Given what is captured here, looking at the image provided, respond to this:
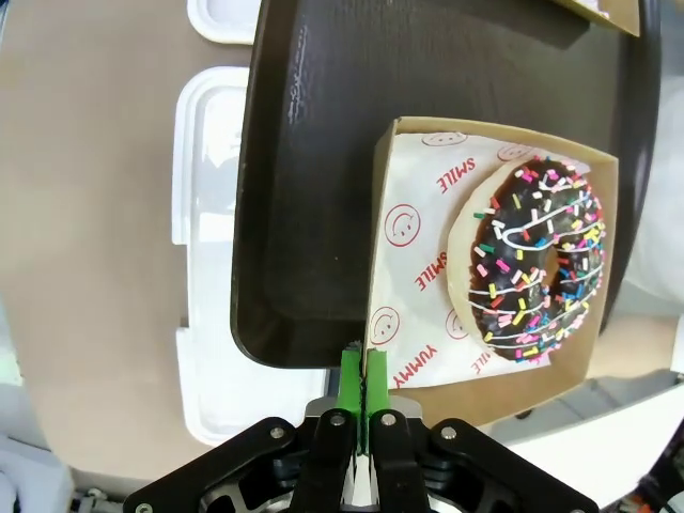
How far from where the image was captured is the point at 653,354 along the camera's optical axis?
362mm

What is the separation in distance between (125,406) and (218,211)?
1.000 feet

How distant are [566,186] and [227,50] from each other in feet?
1.134

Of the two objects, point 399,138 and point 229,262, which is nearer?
point 399,138

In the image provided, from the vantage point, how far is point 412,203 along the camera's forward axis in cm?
15.1

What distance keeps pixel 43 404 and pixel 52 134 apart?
14.88 inches

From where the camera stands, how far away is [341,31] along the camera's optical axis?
0.164 m

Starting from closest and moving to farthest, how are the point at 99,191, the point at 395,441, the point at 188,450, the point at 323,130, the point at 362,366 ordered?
the point at 395,441 → the point at 362,366 → the point at 323,130 → the point at 99,191 → the point at 188,450

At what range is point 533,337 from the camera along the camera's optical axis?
0.152 m

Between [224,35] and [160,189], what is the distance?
171 mm

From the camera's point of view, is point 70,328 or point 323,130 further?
point 70,328

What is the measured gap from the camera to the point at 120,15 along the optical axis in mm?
297

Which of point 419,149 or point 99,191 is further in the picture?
point 99,191

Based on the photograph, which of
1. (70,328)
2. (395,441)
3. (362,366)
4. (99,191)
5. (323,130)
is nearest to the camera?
(395,441)

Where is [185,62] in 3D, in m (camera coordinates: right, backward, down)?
(-0.160, -0.334, -0.207)

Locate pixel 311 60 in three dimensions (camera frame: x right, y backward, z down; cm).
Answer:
(-1.5, -16.6, -9.7)

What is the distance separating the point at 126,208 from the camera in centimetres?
37.0

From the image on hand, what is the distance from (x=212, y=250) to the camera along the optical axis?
39.8cm

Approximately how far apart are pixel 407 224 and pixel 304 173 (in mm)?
59

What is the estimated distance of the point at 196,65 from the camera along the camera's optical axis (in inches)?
13.32

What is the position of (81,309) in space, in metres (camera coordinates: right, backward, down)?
(-0.315, -0.392, 0.052)

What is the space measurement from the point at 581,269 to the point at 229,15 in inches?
14.63

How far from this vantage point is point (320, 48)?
0.165 metres
